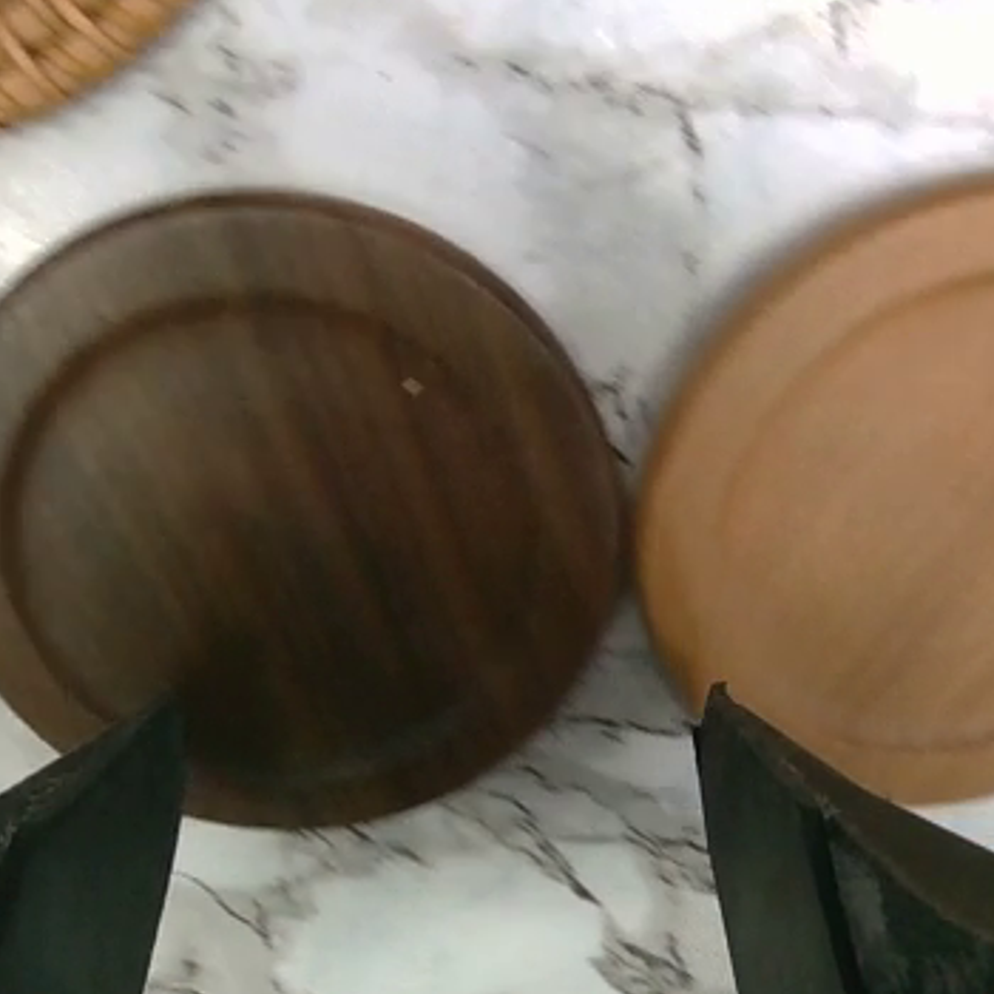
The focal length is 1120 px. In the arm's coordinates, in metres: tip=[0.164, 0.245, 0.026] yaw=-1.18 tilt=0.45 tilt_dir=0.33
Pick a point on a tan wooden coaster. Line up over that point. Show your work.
Tan wooden coaster: pixel (972, 472)
Going straight down, the gripper lands at: (439, 706)
Offset right in the picture ≈ 0.070 m
Offset up in the picture ≈ 0.033 m
Picture right, in the arm's axes = (cos(yaw), sin(yaw)) = (cos(-1.18), sin(-1.18)) = (0.381, -0.925)
Picture up, in the arm's axes = (-sin(yaw), cos(yaw)) = (0.925, 0.381)
Move = offset right × picture right + offset up × picture up = 0.070 × (0.381, -0.925) + 0.033 × (0.925, 0.381) = (0.057, -0.052) m
New position = tip + move = (0.164, 0.245) + (0.057, -0.052) = (0.221, 0.193) m
Length of the move = √(0.057² + (-0.052)²) = 0.077 m
Lined up before moving (within 0.02 m)? 0.077 ≥ 0.02, so no
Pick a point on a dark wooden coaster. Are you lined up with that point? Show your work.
Dark wooden coaster: pixel (279, 498)
Going straight down, the gripper lands at: (439, 706)
Offset right in the picture ≈ -0.019 m
Offset up in the picture ≈ 0.032 m
Picture right, in the arm's axes = (cos(yaw), sin(yaw)) = (cos(-1.18), sin(-1.18)) = (0.381, -0.925)
Picture up, in the arm's axes = (-sin(yaw), cos(yaw)) = (0.925, 0.381)
Move = offset right × picture right + offset up × picture up = -0.019 × (0.381, -0.925) + 0.032 × (0.925, 0.381) = (0.022, 0.030) m
New position = tip + move = (0.164, 0.245) + (0.022, 0.030) = (0.186, 0.275) m
Length of the move = √(0.022² + 0.030²) = 0.037 m
Lined up (within 0.02 m)? 0.037 ≥ 0.02, so no
